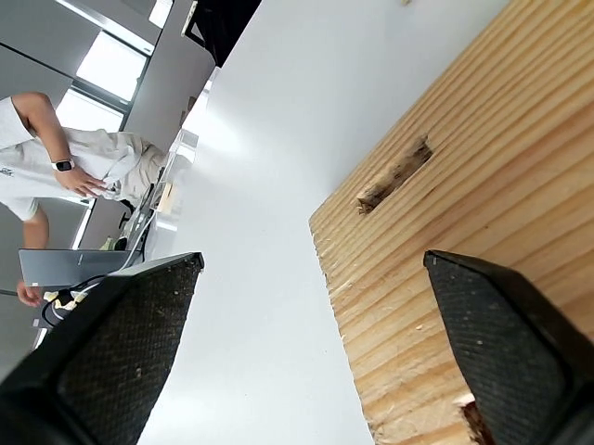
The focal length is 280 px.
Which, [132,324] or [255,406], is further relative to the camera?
[255,406]

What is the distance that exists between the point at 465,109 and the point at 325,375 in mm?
136

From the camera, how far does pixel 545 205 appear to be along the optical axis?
82mm

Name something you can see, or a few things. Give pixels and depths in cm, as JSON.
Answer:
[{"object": "board", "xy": [464, 231], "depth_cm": 9.8}]

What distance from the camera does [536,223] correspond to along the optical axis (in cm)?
8.3

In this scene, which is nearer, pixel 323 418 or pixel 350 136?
pixel 323 418

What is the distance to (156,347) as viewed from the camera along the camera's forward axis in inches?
2.78

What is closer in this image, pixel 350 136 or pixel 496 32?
pixel 496 32

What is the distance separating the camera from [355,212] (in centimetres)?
14.3

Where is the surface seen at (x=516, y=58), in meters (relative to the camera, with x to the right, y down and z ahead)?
(0.078, -0.067, 0.102)

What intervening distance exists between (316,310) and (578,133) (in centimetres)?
13.3

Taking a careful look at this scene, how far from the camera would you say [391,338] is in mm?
107

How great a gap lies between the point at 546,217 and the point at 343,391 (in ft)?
0.348

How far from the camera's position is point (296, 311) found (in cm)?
17.6

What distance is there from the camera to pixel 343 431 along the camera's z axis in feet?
0.410

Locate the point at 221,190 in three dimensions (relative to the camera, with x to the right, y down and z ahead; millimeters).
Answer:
(-108, -65, 365)

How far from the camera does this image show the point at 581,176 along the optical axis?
3.05 inches

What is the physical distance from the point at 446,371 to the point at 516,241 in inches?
1.79
